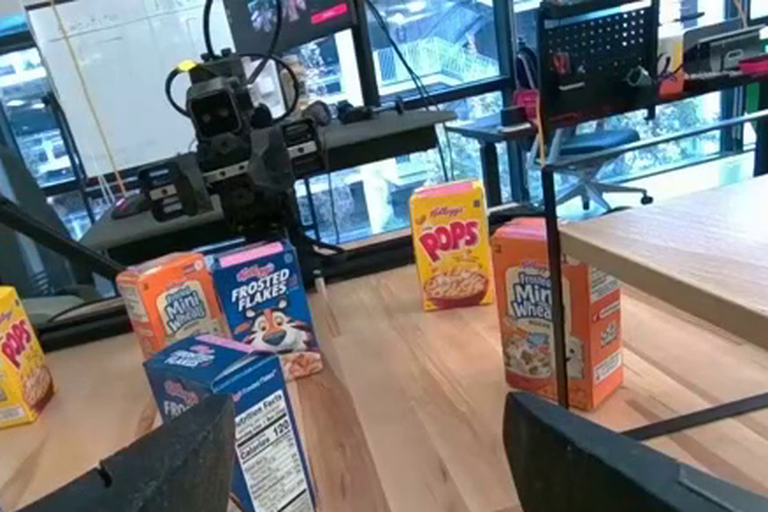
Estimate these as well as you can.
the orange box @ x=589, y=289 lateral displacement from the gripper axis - Right by 156 mm
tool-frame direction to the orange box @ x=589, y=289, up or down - Down
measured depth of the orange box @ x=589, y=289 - 356 mm
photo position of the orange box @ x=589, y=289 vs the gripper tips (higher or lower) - Higher
